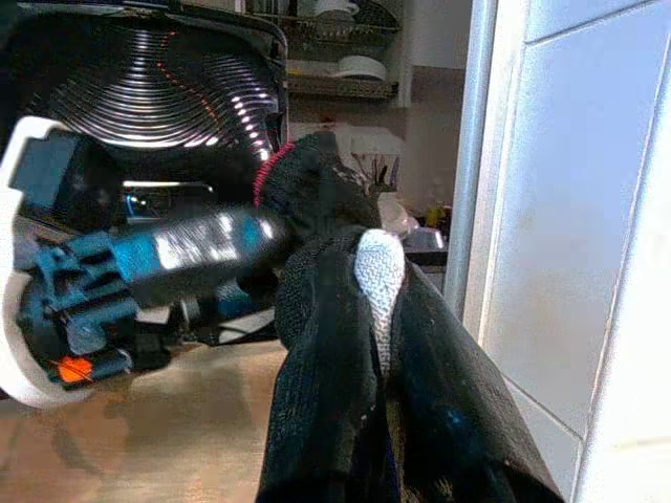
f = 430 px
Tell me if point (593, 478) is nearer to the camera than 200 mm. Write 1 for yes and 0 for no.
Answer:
0
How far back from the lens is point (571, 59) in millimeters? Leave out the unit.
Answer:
300
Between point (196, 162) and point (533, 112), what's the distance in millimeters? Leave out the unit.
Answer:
560
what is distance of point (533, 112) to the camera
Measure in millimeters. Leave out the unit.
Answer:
339
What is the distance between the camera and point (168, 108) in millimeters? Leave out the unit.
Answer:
715
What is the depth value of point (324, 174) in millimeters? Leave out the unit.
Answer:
134
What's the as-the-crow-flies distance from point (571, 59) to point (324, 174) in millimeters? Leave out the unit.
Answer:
263
